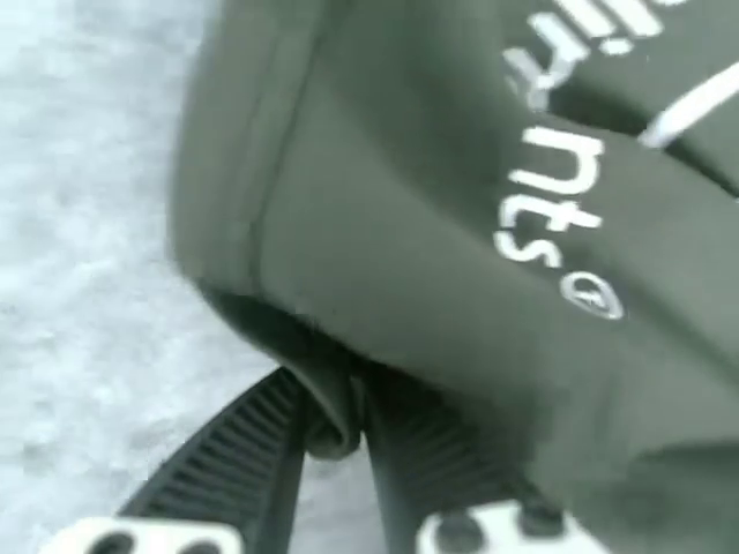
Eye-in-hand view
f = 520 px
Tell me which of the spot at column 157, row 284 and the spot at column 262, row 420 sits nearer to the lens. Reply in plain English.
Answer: The spot at column 262, row 420, it seems.
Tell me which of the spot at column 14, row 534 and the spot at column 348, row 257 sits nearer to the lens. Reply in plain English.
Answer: The spot at column 348, row 257, it seems.
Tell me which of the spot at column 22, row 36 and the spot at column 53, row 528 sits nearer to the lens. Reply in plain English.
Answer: The spot at column 22, row 36, it seems.
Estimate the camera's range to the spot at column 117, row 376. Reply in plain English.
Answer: 5.6 inches from the camera.
